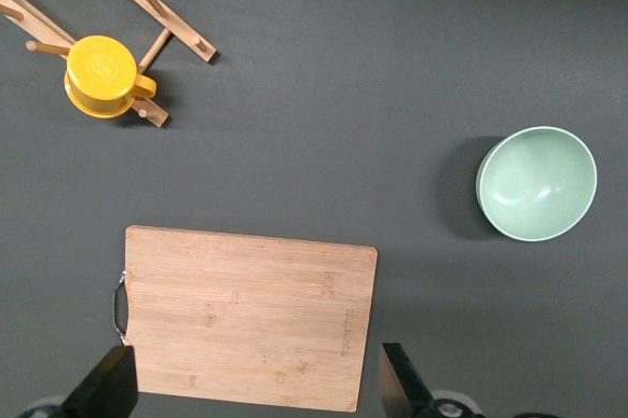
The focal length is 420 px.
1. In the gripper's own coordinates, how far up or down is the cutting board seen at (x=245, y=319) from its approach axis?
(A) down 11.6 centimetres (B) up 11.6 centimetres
(A)
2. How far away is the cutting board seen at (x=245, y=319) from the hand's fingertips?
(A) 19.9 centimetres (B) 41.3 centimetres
(B)
